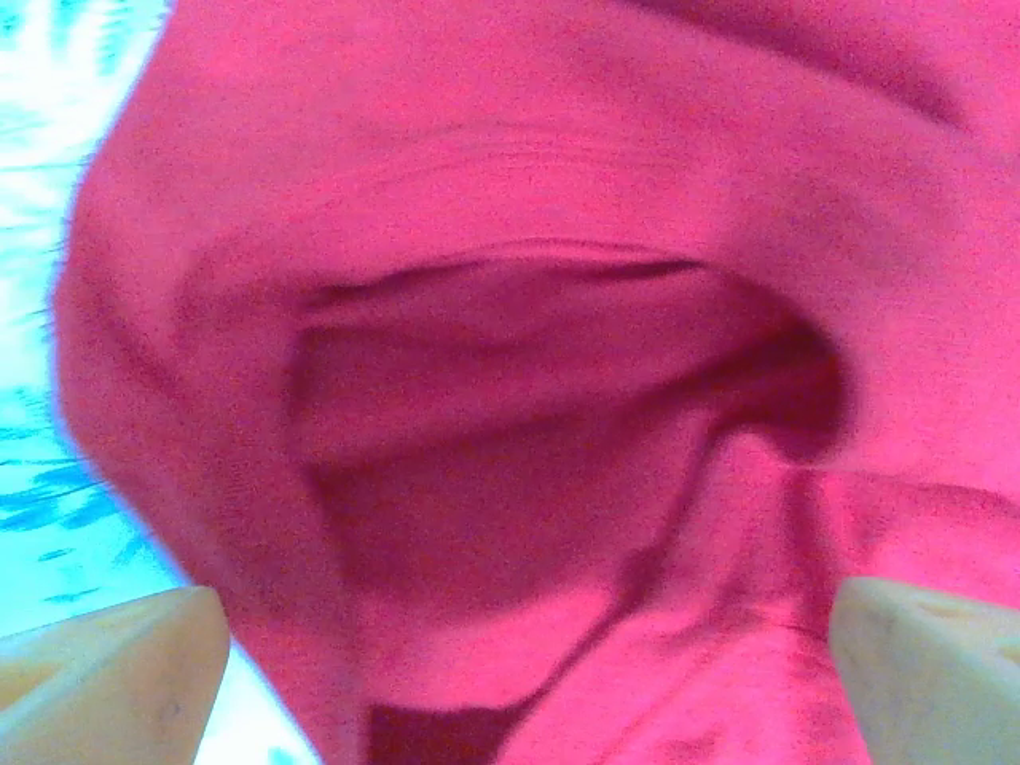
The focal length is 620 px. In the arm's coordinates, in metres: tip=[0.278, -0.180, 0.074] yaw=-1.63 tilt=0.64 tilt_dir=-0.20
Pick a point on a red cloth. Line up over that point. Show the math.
Red cloth: pixel (431, 286)
Where the gripper would land: (501, 566)
Error right in the image ≈ -0.017 m
Error up in the image ≈ 0.066 m
Image right, in the arm's axes = (cos(yaw), sin(yaw)) = (cos(-1.63), sin(-1.63)) = (-0.059, -0.998)
Image up, in the arm's axes = (-sin(yaw), cos(yaw)) = (0.998, -0.059)
Move = error right * image right + error up * image up = -0.017 * (-0.059, -0.998) + 0.066 * (0.998, -0.059) = (0.067, 0.013) m
New position = tip + move = (0.278, -0.180) + (0.067, 0.013) = (0.345, -0.167) m
Distance to move = sqrt(0.067^2 + 0.013^2) = 0.068 m
Already lined up (within 0.02 m)? 0.068 >= 0.02, so no
